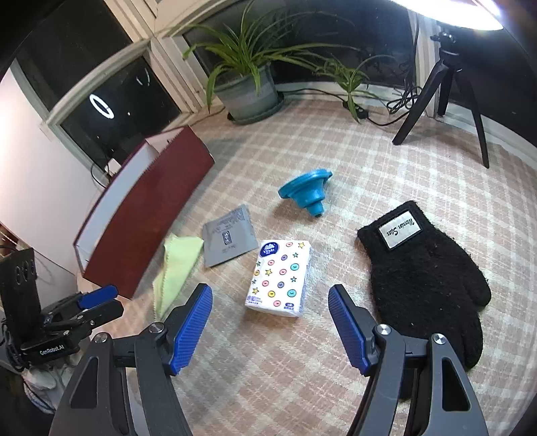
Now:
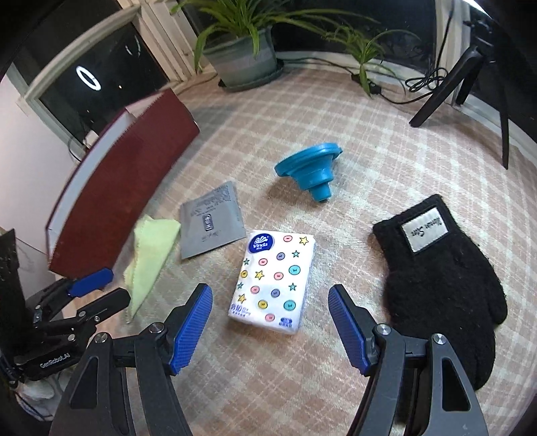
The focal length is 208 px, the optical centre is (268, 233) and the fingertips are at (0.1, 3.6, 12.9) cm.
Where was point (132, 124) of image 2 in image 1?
[157, 158]
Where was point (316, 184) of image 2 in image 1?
[311, 202]
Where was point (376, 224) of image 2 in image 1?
[359, 229]
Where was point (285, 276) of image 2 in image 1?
[288, 271]
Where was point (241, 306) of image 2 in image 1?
[255, 296]
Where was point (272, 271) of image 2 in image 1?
[277, 269]
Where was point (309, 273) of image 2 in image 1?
[307, 270]
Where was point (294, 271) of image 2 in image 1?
[294, 267]
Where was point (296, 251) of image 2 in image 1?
[295, 252]
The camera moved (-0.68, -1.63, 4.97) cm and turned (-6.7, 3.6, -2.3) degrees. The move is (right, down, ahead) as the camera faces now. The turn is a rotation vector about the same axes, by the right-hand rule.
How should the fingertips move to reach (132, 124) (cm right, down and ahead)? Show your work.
Same point in image 1: (157, 158)
Lens distortion: too large to triangulate
Depth by eye ~ 20.2 cm
Right of the camera ~ -17.9 cm
Down from the camera ~ -14.3 cm
From the fingertips = (right, down, depth) - fingertips = (-17.9, -14.3, 20.2) - (0.1, 3.6, 12.9) = (-18.0, -17.9, 7.3) cm
Between the fingers? no
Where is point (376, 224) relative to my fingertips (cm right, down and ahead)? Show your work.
Same point in image 1: (359, 229)
Lens distortion: too large to triangulate
Depth by eye ~ 15.6 cm
Right of the camera ~ 8.9 cm
Down from the camera ~ -0.7 cm
From the fingertips = (right, down, depth) - fingertips = (8.9, -0.7, 15.6) - (0.1, 3.6, 12.9) = (8.8, -4.3, 2.7) cm
Between the fingers? no
